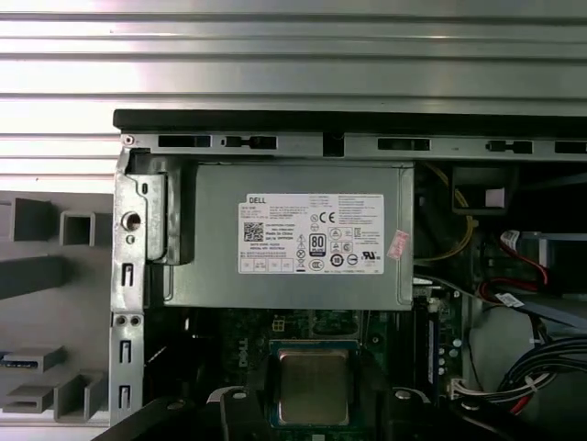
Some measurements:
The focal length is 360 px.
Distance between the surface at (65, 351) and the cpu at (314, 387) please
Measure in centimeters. around 30.3 centimeters
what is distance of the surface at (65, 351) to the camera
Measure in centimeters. around 34.3 centimeters
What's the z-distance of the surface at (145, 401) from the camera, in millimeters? around 182 millimeters
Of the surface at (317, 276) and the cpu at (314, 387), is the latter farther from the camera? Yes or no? no
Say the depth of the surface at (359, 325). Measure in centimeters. around 33.4 centimeters
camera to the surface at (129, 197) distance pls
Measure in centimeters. around 18.1 centimeters
